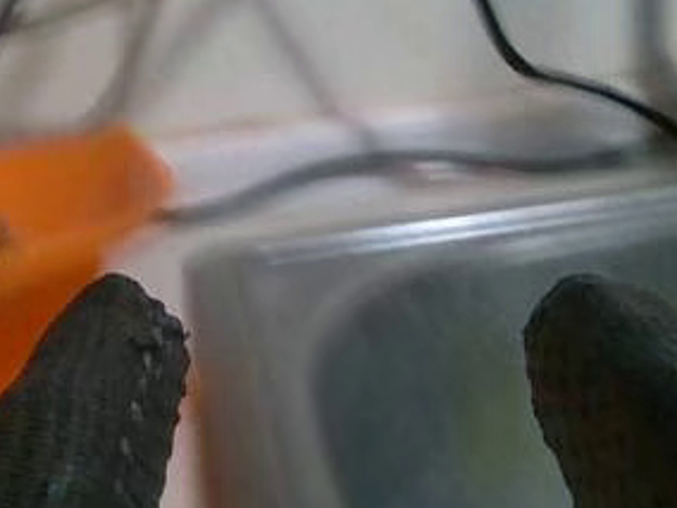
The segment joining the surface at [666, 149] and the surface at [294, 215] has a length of 18.3 cm.
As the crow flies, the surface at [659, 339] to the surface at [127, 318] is 4.8 cm.
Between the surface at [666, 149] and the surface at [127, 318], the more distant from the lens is the surface at [666, 149].
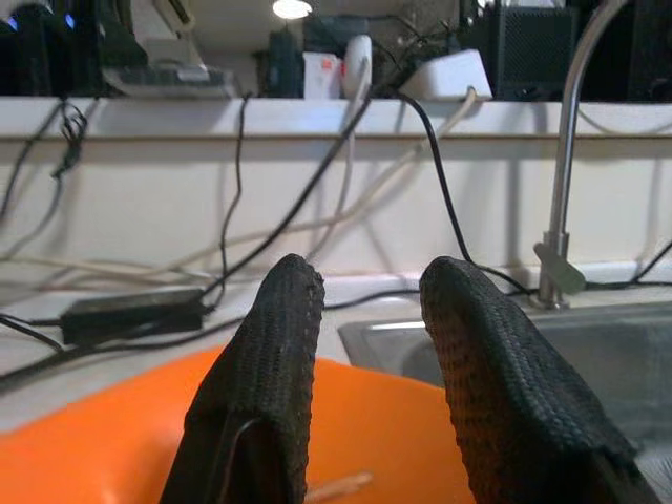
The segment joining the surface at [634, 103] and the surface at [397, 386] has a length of 50.9 cm.
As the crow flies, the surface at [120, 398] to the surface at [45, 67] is 43.9 cm.
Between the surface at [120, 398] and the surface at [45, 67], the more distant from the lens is the surface at [45, 67].
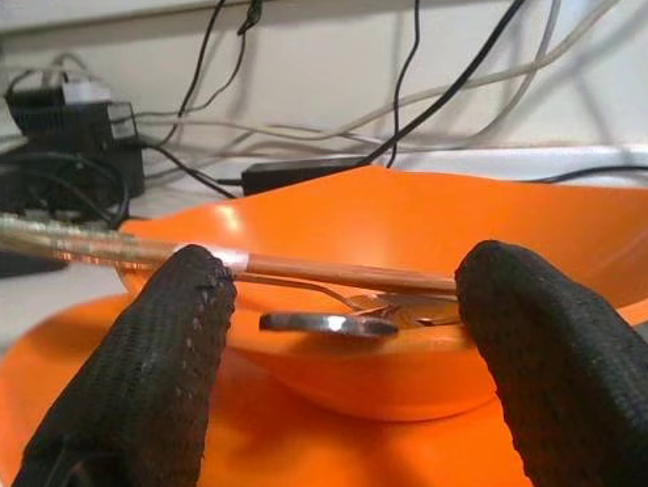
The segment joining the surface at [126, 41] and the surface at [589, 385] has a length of 65.3 cm.
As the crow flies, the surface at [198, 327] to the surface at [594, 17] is 44.6 cm.
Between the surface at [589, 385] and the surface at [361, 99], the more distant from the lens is the surface at [361, 99].
